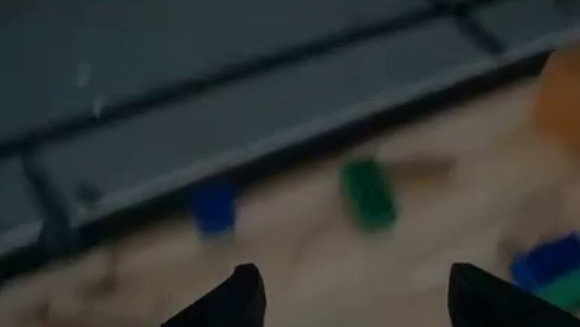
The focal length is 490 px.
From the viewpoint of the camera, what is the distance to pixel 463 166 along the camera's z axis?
0.461m

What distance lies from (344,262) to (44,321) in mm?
232

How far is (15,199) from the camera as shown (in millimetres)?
1408

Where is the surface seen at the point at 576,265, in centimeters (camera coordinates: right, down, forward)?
(22.5, 8.0, 36.4)

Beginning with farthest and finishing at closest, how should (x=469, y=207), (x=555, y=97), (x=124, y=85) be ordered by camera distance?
(x=124, y=85)
(x=555, y=97)
(x=469, y=207)

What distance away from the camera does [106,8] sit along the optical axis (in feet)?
6.507

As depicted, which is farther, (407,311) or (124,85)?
(124,85)

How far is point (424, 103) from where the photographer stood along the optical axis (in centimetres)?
49.1

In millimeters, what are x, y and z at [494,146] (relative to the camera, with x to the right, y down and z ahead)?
(204, -16, 477)

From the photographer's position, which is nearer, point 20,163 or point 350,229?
point 350,229

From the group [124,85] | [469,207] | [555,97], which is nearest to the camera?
[469,207]

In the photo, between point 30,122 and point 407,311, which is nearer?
point 407,311

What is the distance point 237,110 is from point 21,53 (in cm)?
81.3

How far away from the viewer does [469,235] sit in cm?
41.2

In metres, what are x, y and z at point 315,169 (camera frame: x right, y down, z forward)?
(0.024, 0.006, 0.455)

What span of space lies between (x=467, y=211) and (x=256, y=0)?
1.782m

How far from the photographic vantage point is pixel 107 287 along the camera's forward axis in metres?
0.375

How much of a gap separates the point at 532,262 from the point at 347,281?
147mm

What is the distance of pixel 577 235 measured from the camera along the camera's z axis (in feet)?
1.256

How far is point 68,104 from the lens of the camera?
5.430 feet

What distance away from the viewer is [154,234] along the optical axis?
408 mm

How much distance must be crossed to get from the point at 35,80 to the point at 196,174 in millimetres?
1537
